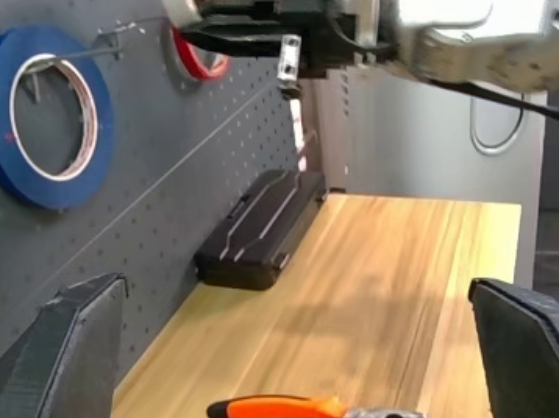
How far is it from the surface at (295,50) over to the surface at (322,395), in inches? 9.7
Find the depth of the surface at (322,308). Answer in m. 0.547
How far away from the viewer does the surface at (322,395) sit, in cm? 45.1
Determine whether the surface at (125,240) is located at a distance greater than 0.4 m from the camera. yes
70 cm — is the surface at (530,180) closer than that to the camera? no
